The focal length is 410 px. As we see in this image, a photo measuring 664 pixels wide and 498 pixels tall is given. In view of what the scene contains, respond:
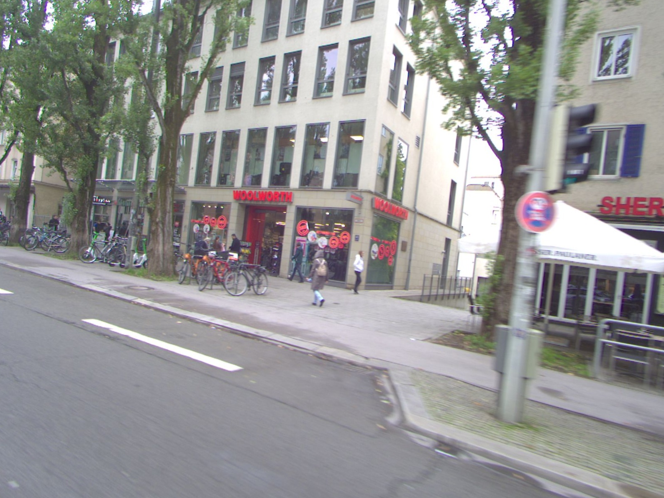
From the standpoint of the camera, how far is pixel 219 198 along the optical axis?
903 inches

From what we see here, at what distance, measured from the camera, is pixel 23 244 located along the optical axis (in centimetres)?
1957

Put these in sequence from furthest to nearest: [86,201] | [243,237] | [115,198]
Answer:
[115,198] → [243,237] → [86,201]

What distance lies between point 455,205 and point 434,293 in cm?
936

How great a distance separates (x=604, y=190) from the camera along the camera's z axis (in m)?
13.4

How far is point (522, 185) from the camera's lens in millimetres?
8526

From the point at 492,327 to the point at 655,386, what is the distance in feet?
9.04

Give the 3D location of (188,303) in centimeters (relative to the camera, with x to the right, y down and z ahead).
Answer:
(-343, 126, 981)

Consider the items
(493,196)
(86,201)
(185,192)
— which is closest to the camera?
(86,201)

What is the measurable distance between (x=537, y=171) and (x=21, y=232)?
79.9ft

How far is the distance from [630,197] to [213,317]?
1298cm

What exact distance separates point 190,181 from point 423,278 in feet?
49.2

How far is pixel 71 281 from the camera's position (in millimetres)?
11280

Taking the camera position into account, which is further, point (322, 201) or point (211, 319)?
point (322, 201)

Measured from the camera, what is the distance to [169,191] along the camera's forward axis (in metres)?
14.5

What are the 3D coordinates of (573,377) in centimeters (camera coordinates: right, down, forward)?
(404, 206, 689)

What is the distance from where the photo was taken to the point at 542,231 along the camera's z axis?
4326 mm

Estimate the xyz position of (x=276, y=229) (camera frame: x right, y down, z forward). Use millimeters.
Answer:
(-4147, -1443, 31064)

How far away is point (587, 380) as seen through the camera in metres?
6.73

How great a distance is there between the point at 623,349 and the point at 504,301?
7.29ft

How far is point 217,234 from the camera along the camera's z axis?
75.4 feet

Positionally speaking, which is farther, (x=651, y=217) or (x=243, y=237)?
(x=243, y=237)

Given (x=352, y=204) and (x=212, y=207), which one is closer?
(x=352, y=204)
